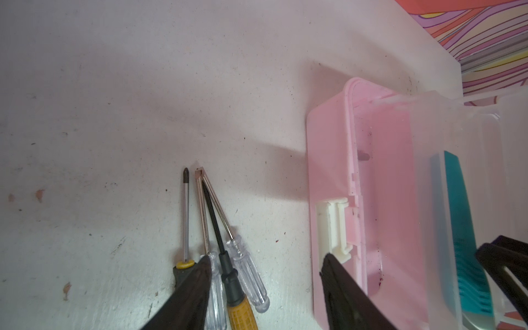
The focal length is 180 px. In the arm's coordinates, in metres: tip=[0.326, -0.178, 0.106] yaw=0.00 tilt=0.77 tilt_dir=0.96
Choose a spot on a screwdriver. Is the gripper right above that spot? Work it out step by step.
Screwdriver: at (237, 301)
Where the gripper would land: (216, 233)
Offset right in the picture ≈ 0.018 m
Offset up in the picture ≈ -0.055 m
Picture right, in the arm's axes = (cos(yaw), sin(yaw)) = (cos(0.00), sin(0.00)) = (1.000, 0.000)
Picture up, in the arm's axes = (-sin(yaw), cos(yaw)) = (0.000, 1.000)
Move = offset right * picture right + offset up * picture up = 0.018 * (1.000, 0.000) + (-0.055) * (0.000, 1.000) = (0.018, -0.055) m
New position = tip + move = (0.326, -0.178) + (0.018, -0.055) = (0.344, -0.233) m
Length of the move = sqrt(0.018^2 + (-0.055)^2) = 0.058 m
Lined up (within 0.02 m)? 0.058 >= 0.02, so no
